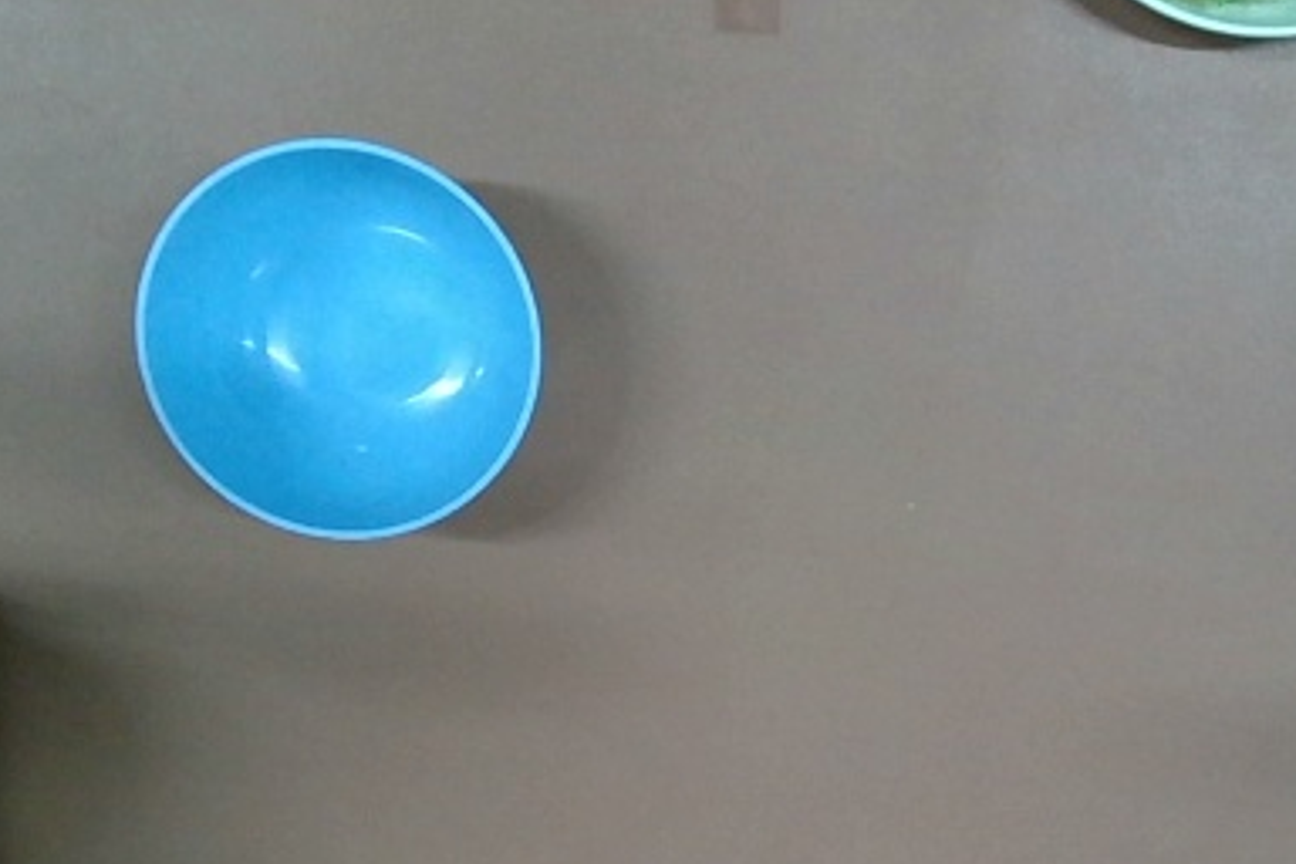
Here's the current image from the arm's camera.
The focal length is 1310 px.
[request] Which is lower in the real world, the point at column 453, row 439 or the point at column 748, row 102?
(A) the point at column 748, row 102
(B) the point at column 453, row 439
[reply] (A) the point at column 748, row 102
